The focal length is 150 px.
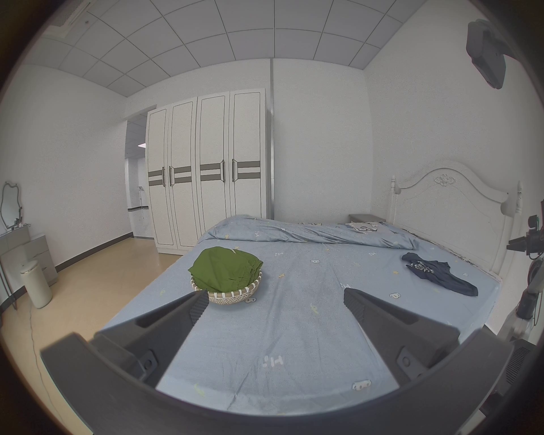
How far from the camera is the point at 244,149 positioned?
1.454 meters

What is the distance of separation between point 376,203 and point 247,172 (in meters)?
1.840

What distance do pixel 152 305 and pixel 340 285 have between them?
2.542 ft

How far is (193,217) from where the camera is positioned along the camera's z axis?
1627 mm

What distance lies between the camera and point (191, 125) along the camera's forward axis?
1383 mm

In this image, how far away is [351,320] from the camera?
38.5 cm

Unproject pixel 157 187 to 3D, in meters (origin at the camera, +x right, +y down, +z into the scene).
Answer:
(-1.456, -0.392, 1.546)

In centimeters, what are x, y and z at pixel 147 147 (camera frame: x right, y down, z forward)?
(-161.0, -91.3, 142.9)

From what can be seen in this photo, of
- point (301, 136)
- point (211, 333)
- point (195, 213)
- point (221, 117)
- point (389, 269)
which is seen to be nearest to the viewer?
point (211, 333)

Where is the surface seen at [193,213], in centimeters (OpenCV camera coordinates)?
(-93.1, -5.9, 161.5)

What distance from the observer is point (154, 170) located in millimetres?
1498

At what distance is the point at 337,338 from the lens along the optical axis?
13.01 inches

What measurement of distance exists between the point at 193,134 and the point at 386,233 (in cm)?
213.2

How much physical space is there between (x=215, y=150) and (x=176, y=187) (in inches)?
25.71

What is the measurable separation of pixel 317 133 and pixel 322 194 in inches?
34.76

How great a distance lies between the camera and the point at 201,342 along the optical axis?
0.314 m

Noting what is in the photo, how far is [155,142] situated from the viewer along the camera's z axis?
1.420 metres

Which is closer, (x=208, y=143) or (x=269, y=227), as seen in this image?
(x=269, y=227)

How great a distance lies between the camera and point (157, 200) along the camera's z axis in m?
1.582

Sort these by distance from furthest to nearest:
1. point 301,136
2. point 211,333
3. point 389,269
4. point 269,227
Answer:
point 301,136, point 269,227, point 389,269, point 211,333

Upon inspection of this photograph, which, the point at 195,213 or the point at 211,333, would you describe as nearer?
the point at 211,333

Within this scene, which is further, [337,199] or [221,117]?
[337,199]

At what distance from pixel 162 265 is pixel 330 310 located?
1841mm
